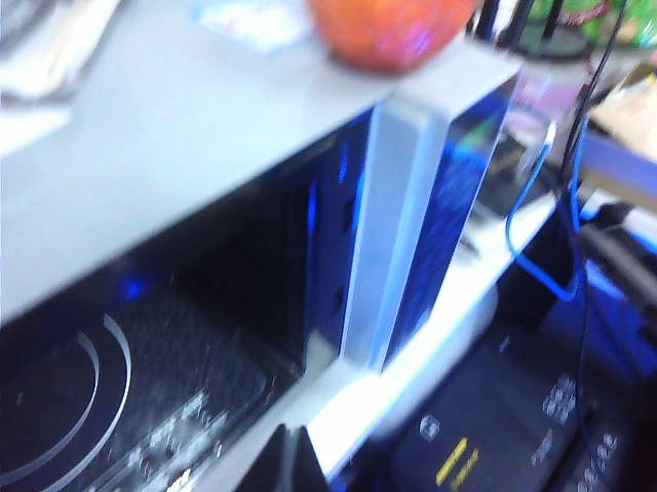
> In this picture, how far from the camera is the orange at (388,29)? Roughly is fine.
Close to 18 cm.
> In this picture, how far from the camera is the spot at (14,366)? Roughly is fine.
Close to 13 cm.
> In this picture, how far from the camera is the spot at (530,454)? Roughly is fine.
Close to 60 cm.
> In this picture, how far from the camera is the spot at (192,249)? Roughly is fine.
Close to 16 cm.
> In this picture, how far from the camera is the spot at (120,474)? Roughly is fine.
Close to 29 cm.
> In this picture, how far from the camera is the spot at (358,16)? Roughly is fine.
Close to 18 cm.
